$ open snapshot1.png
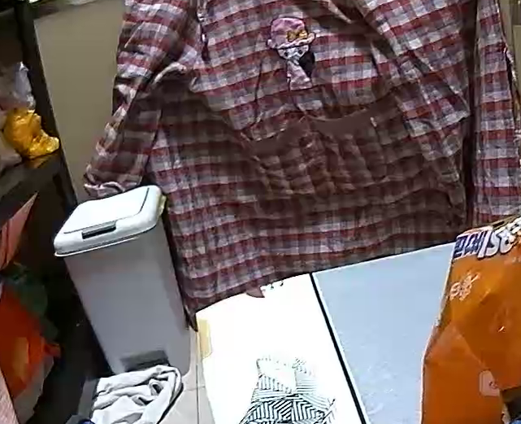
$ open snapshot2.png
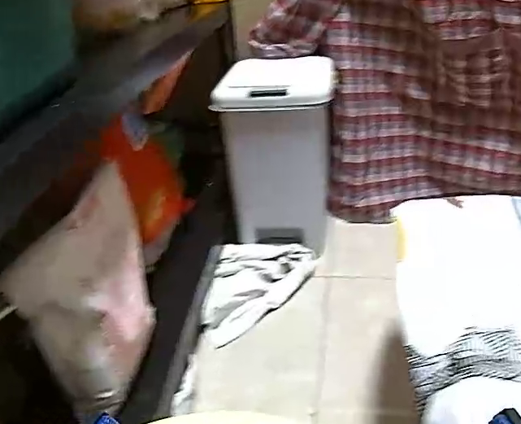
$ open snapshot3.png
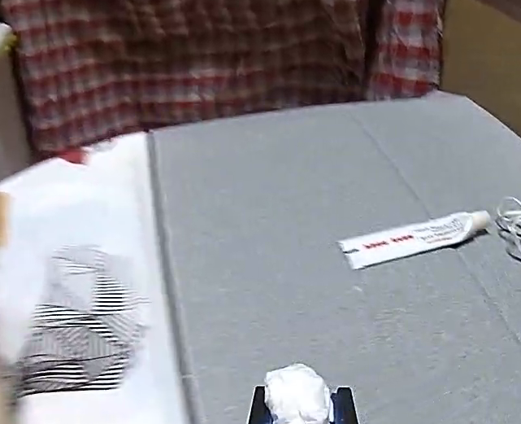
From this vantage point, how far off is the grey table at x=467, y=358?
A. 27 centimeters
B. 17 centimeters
A
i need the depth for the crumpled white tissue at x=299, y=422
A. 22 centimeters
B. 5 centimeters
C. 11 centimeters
C
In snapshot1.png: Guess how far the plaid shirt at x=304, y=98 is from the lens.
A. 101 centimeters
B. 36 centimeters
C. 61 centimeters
A
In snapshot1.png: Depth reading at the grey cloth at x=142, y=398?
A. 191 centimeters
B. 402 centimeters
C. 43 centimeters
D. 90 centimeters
D
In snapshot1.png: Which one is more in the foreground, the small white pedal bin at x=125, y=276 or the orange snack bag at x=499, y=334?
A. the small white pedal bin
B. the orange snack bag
B
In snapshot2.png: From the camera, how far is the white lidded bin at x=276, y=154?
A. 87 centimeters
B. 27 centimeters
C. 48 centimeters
A
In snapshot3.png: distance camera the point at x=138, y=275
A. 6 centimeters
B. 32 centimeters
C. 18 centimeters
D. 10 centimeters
B
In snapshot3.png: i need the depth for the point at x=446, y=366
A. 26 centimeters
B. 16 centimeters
A
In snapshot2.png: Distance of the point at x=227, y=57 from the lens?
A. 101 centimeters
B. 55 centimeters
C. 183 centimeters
A
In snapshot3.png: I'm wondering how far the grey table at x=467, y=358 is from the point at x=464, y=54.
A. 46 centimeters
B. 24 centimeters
A
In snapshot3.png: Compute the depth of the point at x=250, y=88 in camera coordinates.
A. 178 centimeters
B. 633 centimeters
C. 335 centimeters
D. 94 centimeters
D
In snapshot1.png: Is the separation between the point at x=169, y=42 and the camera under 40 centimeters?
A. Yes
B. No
B
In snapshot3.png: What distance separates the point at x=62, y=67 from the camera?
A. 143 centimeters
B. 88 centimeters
B
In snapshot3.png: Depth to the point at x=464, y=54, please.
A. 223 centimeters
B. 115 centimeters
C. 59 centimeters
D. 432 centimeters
C
